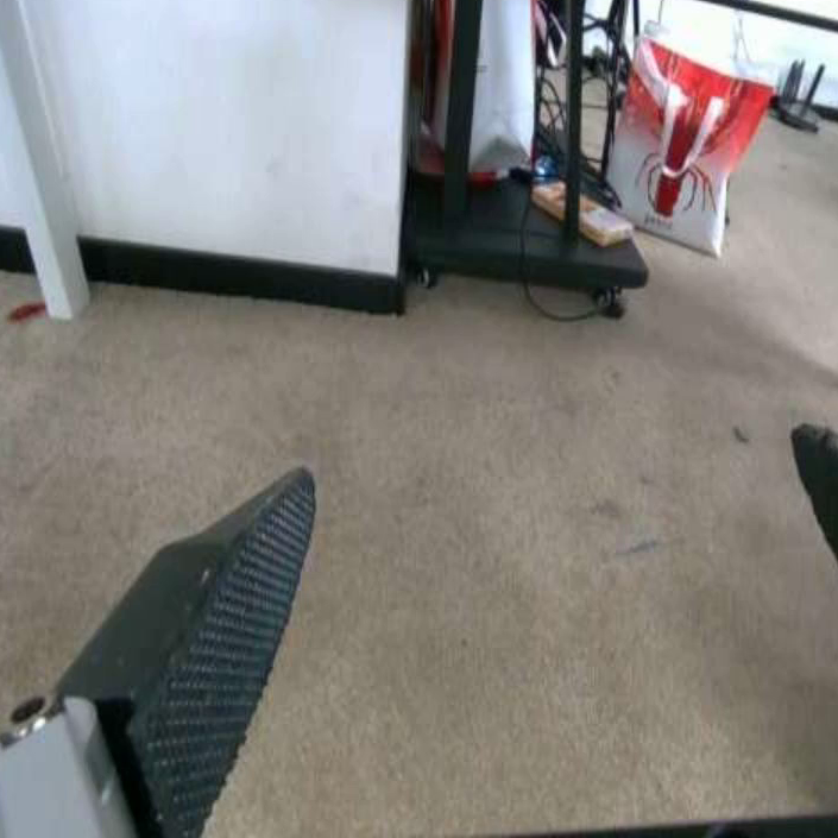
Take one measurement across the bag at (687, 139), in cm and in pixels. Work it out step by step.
True size ≈ 25.2 cm
Endpoints: (621, 118), (739, 157)
Size in pixels = √((739 − 621)² + (157 − 118)²) = 124 px
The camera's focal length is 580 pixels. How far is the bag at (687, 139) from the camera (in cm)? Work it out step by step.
Depth = focal length × true size / size in pixels = 580 × 25.2 / 124 = 117.9 cm
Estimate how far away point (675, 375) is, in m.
0.89
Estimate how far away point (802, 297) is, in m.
1.21
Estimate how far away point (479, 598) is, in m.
0.55
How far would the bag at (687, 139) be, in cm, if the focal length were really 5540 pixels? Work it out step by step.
Depth = focal length × true size / size in pixels = 5540 × 25.2 / 124 = 1125.9 cm
